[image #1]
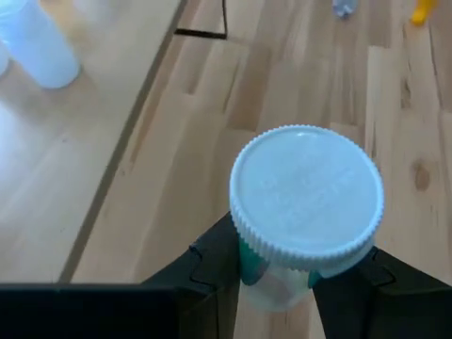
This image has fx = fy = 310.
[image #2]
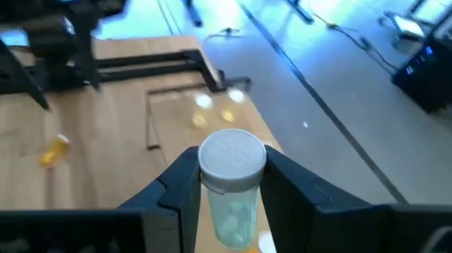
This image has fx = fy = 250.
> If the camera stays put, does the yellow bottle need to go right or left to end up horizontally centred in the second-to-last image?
left
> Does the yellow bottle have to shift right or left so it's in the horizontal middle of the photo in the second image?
right
